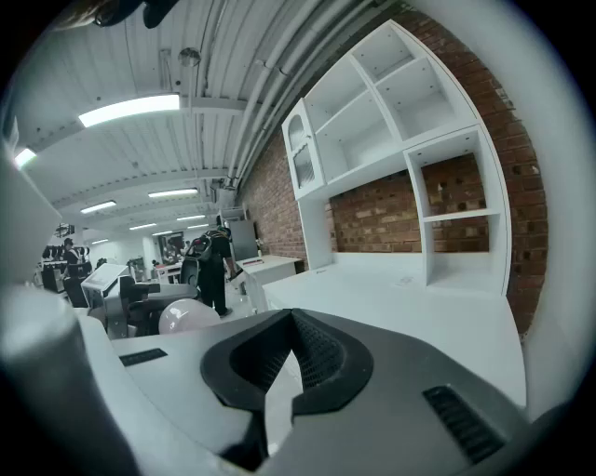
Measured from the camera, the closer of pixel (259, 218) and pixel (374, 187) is pixel (374, 187).
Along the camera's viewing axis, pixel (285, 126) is 915 millimeters out.
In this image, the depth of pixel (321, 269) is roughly 971 millimeters.
